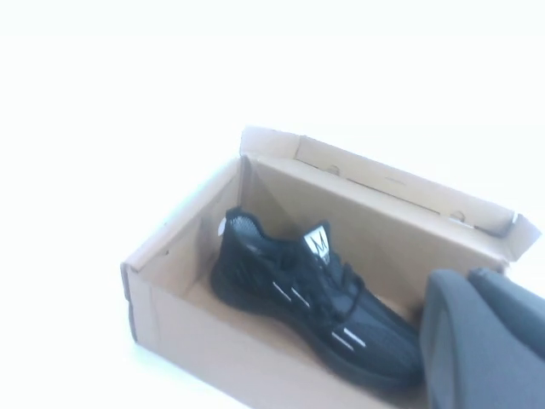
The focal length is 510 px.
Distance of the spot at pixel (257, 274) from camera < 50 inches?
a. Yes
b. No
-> a
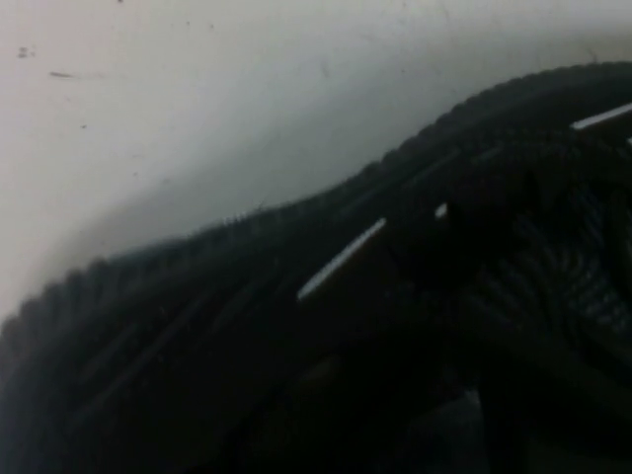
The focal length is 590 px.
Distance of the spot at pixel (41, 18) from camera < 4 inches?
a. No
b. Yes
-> a
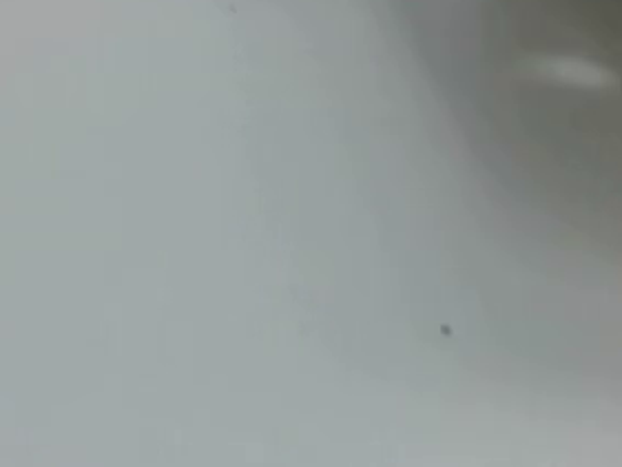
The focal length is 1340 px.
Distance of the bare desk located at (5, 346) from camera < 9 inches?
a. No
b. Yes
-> a
